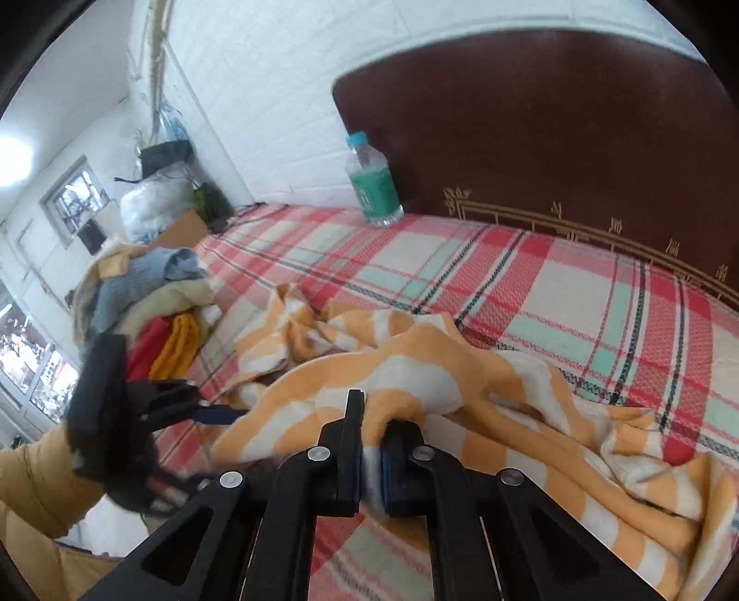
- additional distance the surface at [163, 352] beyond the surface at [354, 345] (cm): 9.6
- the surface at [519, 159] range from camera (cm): 25.6
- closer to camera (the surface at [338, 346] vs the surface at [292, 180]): surface at [338, 346]
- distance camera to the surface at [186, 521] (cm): 4.7
